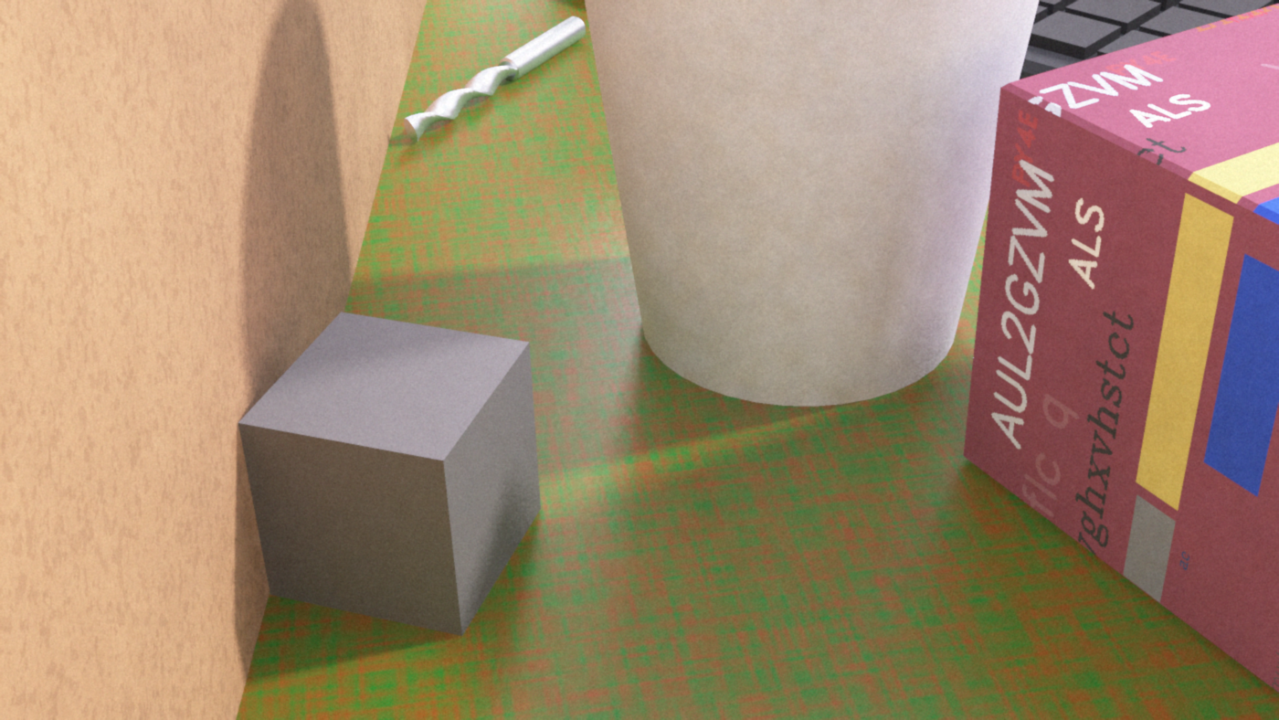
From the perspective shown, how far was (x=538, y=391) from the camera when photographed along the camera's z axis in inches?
11.33

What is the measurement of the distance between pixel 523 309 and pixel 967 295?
0.083 meters

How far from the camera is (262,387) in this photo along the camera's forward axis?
24.3 cm

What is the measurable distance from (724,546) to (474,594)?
3.9cm

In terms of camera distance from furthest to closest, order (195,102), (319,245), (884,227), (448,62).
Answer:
1. (448,62)
2. (319,245)
3. (884,227)
4. (195,102)

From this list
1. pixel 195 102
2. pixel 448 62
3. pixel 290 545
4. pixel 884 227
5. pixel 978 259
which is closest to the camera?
pixel 195 102

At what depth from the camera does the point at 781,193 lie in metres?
0.255

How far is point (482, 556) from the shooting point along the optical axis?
23.8cm

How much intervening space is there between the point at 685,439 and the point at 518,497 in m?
0.037

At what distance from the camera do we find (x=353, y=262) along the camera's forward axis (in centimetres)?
32.3

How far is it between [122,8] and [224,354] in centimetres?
5.5

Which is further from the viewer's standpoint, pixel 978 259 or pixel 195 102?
pixel 978 259

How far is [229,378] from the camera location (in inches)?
8.83

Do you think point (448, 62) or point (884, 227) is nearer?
point (884, 227)

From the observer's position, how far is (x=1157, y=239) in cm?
21.5

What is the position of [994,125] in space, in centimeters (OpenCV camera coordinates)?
(5.6, -3.7, 26.3)

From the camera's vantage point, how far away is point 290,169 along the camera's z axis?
26.7 cm

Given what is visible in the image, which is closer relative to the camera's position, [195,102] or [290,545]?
[195,102]

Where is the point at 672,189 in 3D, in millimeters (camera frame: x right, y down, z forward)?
(5, -27, 264)

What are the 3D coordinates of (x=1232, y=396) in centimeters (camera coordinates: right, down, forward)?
(7.6, 0.5, 21.2)

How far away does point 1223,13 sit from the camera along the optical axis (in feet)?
1.257

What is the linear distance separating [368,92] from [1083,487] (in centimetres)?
17.7

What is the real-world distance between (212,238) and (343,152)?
0.332 feet
